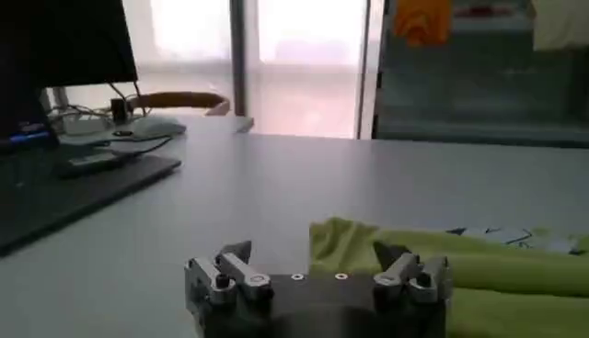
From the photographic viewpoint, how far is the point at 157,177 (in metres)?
0.40

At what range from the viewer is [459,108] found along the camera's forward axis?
1443 millimetres

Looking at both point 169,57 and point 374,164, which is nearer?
point 374,164

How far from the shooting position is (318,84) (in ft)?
5.61

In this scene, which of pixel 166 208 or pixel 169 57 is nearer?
pixel 166 208

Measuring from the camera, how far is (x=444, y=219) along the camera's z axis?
0.31 meters

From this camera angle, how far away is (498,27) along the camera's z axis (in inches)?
39.61

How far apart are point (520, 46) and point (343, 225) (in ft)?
5.08

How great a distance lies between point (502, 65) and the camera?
1.36 metres

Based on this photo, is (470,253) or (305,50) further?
(305,50)

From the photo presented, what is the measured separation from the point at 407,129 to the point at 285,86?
0.85 m

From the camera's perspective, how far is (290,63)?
1699 millimetres

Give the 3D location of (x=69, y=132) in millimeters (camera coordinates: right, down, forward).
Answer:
(-473, -84, 629)

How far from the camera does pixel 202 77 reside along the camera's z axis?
181.0 centimetres

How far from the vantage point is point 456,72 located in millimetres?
1397

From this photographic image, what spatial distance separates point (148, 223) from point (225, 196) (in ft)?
0.30

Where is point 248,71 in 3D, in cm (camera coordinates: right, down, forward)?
(-26.9, -58.8, 175.3)

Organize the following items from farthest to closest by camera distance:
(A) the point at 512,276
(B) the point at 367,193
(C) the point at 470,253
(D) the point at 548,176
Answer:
(D) the point at 548,176
(B) the point at 367,193
(C) the point at 470,253
(A) the point at 512,276

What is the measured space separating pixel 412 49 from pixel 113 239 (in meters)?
1.46

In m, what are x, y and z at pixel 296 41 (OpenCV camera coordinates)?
(0.007, -0.717, 1.656)

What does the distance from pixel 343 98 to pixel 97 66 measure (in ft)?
4.03

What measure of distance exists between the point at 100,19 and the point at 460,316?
955mm

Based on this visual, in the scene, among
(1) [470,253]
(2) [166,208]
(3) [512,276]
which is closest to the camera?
(3) [512,276]
